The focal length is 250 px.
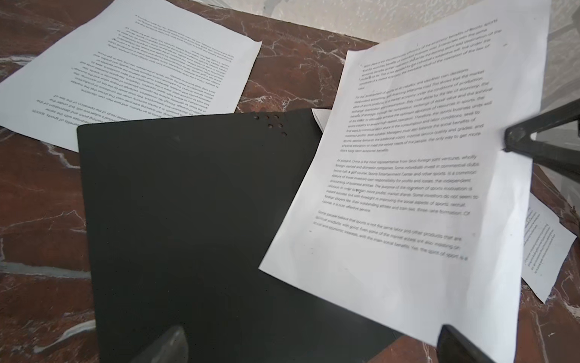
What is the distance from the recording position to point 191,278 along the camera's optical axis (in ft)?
0.756

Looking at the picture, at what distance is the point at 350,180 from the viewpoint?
266 mm

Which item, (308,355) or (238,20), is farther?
(238,20)

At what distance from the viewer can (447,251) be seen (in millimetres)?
181

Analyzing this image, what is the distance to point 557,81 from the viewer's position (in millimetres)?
560

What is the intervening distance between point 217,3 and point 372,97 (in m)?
0.388

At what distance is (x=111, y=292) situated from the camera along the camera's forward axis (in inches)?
8.30

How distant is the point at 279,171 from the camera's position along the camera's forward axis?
1.056ft

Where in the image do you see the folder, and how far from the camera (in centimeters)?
(185, 225), 25.5 centimeters

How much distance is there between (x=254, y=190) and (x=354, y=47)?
43.9 centimetres

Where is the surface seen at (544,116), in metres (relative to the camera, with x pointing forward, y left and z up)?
(0.172, -0.185, 0.044)

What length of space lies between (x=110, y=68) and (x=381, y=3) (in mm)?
558

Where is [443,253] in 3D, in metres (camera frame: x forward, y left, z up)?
(0.182, -0.118, -0.051)

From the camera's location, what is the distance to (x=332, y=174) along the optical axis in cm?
28.5

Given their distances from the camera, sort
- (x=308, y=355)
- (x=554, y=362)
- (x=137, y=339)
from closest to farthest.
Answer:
(x=137, y=339) < (x=308, y=355) < (x=554, y=362)

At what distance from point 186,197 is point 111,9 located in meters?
0.311

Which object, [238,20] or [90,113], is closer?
[90,113]

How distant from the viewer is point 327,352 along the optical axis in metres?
0.224
